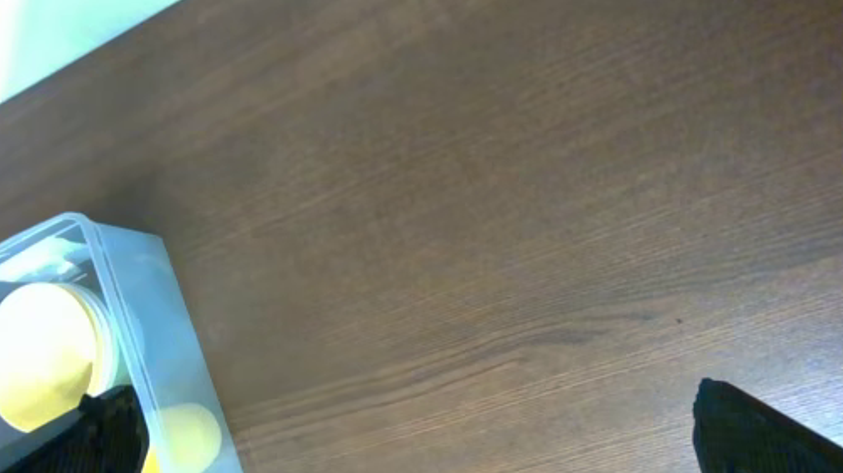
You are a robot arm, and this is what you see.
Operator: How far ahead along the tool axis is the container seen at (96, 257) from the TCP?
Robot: That'd be 28.4 cm.
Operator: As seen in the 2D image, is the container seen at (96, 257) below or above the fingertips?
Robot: The container seen at (96, 257) appears above the fingertips in the 2D image.
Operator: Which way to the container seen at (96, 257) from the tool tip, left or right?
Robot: Left, as far as I can tell.
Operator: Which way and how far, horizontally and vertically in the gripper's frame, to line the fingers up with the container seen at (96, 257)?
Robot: Go 23.5 cm to the left and 12.6 cm down.
